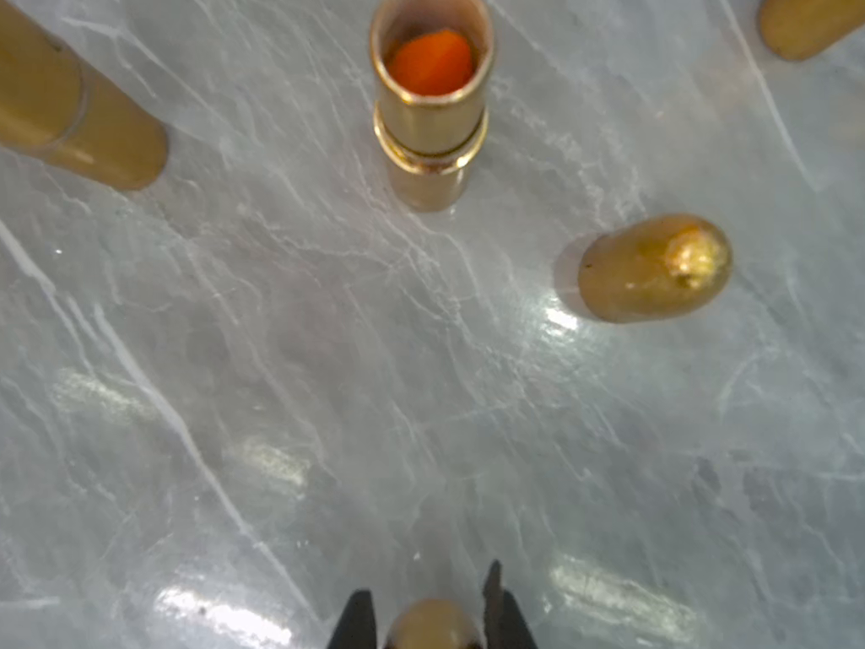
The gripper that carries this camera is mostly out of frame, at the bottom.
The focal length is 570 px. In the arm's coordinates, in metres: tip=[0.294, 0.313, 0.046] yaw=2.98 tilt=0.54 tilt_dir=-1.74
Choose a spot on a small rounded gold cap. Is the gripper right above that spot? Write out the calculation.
Small rounded gold cap: at (655, 272)
Going straight down, the gripper lands at: (435, 621)
Offset right in the image ~ 0.038 m
Offset up in the image ~ 0.055 m
Image right, in the arm's axes = (cos(yaw), sin(yaw)) = (cos(2.98), sin(2.98)) = (-0.987, 0.161)
Image up, in the arm's axes = (-sin(yaw), cos(yaw)) = (-0.161, -0.987)
Move = offset right * image right + offset up * image up = 0.038 * (-0.987, 0.161) + 0.055 * (-0.161, -0.987) = (-0.046, -0.048) m
New position = tip + move = (0.294, 0.313) + (-0.046, -0.048) = (0.248, 0.265) m
Length of the move = sqrt((-0.046)**2 + (-0.048)**2) = 0.066 m
Lined up (within 0.02 m)? 0.066 >= 0.02, so no
